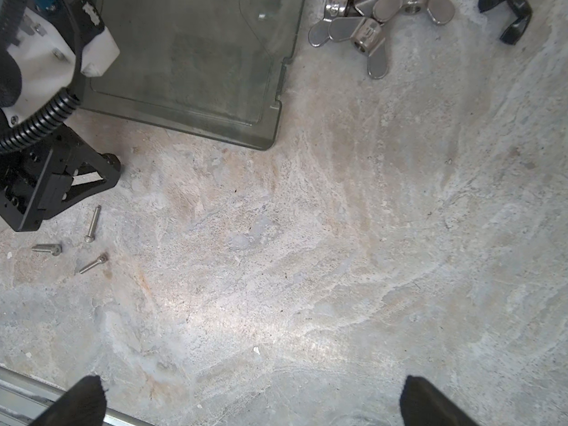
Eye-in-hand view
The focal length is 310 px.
Imagine arms parked at each side of the frame. Which arm, left or right, would need to stretch more to reach the thin silver screw @ (55, 249)?
[1] right [2] left
1
Suppose two copies of the thin silver screw @ (55, 249) slid sideways at the same speed in opposite directions. Which way, right or left, is the one that exits the photo first going?
[1] right [2] left
2
